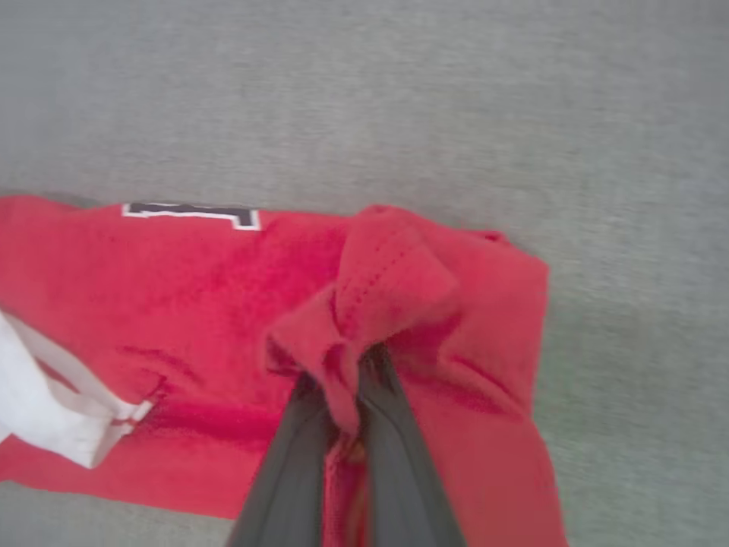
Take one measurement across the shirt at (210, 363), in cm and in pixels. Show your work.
True size ≈ 14.0 cm
Opposite edges: (204, 515), (217, 207)
Apparent size = √((217 - 204)² + (515 - 207)²) = 308 px
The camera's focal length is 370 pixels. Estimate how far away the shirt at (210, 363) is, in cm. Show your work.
Depth = focal length × true size / apparent size = 370 × 14.0 / 308 = 16.8 cm
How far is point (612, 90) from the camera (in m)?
0.157
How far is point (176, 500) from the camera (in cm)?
17.0
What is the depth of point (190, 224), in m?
0.165
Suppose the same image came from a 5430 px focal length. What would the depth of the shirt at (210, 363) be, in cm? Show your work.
Depth = focal length × true size / apparent size = 5430 × 14.0 / 308 = 246.8 cm
